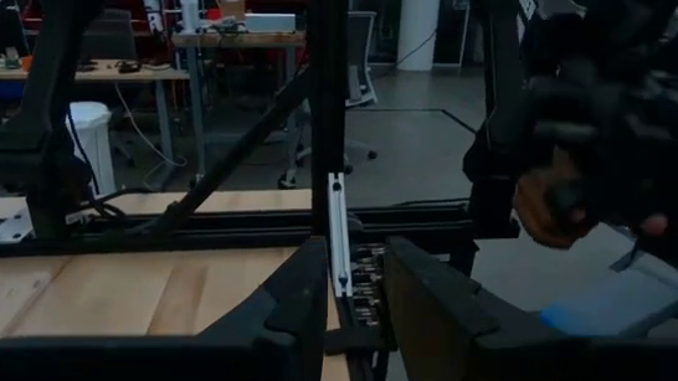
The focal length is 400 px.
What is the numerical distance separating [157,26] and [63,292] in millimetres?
2212

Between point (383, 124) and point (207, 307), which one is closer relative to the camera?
point (207, 307)

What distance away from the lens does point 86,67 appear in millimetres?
2446

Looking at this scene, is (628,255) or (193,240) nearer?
(193,240)

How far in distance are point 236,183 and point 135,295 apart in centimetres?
222.7

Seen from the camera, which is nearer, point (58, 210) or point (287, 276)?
point (287, 276)

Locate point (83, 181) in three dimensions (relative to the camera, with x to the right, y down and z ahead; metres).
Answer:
(-0.338, -0.012, 0.514)

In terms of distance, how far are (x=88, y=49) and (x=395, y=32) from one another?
11.908ft

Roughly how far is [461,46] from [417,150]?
2.966m

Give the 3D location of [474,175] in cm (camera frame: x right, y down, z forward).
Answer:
(18.6, -2.1, 56.1)

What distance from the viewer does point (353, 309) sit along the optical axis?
432 millimetres

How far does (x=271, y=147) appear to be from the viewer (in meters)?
3.262

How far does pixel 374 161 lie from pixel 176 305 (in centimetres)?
265.3

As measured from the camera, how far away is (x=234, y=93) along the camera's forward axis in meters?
3.108

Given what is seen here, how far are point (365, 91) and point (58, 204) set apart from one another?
2.671m

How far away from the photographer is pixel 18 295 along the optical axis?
1.415 ft

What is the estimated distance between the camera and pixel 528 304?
1.661m

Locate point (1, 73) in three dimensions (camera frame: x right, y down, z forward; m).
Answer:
(-1.962, -0.679, 2.227)

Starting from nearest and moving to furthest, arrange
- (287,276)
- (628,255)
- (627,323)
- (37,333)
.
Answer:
(287,276), (37,333), (627,323), (628,255)

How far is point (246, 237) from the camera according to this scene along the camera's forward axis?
53.5 cm

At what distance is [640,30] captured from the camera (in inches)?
12.27

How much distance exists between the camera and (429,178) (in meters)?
2.789

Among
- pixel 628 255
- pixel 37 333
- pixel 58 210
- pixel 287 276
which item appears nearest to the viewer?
pixel 287 276
